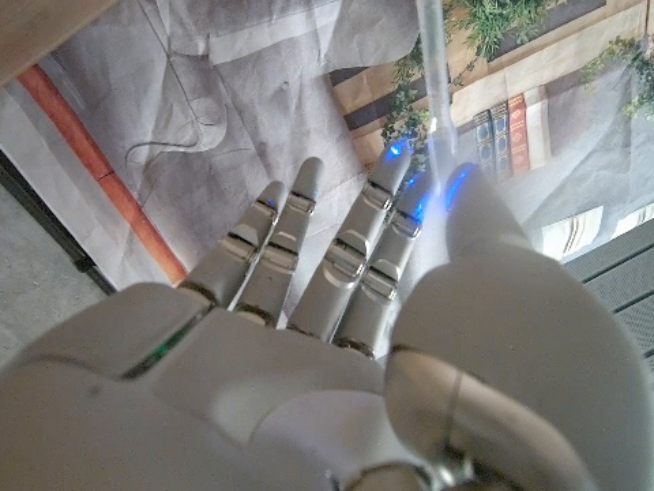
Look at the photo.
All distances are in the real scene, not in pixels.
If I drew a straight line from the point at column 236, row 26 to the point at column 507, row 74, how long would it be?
47.8cm or so.
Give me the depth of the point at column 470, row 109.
57.4cm, roughly.
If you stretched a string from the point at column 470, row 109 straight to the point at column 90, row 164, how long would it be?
Close to 70.1cm.
